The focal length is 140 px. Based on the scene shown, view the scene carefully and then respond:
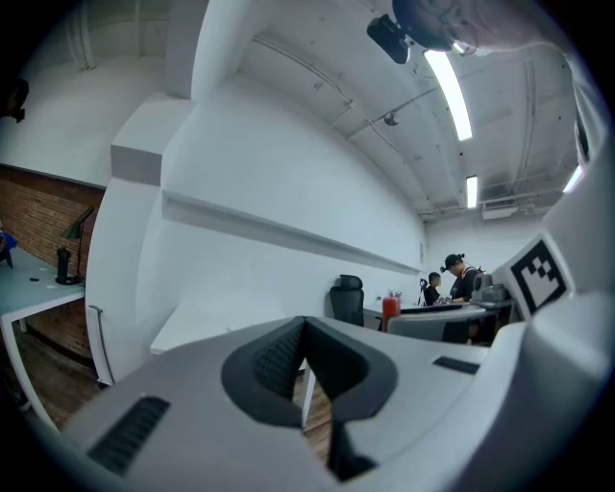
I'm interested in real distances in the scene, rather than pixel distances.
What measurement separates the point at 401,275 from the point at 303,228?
260.9cm

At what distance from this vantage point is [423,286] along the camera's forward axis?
233.5cm

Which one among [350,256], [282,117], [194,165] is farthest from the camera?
[350,256]

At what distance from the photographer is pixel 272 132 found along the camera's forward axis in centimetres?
110.7

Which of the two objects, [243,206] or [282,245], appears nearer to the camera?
[243,206]

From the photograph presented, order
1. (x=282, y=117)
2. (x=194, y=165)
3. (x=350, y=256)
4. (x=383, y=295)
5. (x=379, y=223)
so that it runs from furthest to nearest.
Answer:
(x=383, y=295) → (x=379, y=223) → (x=350, y=256) → (x=282, y=117) → (x=194, y=165)

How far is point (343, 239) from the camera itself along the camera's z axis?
1.481 m

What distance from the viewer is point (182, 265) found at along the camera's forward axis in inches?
31.11

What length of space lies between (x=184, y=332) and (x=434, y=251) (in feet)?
18.298

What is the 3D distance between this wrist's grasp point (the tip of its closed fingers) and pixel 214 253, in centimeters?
105.6

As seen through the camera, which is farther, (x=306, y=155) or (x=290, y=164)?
(x=306, y=155)

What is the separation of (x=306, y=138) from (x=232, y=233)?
123.1cm

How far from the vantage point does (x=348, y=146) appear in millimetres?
1794

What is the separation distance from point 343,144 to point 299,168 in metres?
1.016

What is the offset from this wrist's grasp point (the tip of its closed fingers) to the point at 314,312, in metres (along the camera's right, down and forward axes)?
(0.064, 0.621, 1.266)

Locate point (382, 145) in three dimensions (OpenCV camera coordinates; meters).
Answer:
(1.173, -1.564, 1.841)

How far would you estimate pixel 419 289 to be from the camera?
353.2cm

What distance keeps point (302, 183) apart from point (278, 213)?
0.401 meters

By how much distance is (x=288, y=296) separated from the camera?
123.3 cm

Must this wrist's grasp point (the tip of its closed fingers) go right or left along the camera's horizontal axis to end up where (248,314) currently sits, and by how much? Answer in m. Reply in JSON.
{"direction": "left", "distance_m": 0.429}

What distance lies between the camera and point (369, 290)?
1.945 m

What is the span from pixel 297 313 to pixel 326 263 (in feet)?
1.913

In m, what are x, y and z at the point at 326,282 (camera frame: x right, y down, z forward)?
(0.198, 0.384, 1.497)

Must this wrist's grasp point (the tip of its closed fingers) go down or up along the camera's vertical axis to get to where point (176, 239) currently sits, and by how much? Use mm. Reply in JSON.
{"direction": "up", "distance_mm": 94}

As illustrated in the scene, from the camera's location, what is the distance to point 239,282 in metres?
1.011

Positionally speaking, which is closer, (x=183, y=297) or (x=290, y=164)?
(x=183, y=297)

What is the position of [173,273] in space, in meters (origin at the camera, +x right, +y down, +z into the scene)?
(-0.890, 0.183, 0.751)
